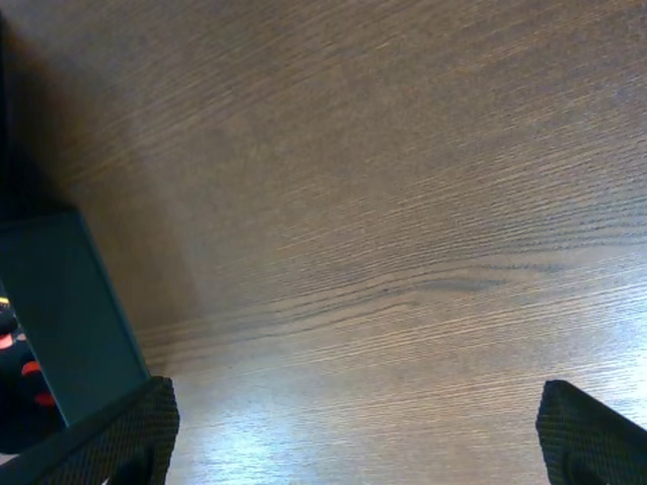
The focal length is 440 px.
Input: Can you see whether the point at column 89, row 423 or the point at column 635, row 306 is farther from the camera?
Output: the point at column 635, row 306
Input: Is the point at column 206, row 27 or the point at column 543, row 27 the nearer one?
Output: the point at column 543, row 27
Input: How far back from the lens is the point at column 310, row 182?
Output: 12.3 inches
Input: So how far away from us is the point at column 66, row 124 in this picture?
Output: 14.8 inches
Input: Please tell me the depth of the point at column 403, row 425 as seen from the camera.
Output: 13.3 inches
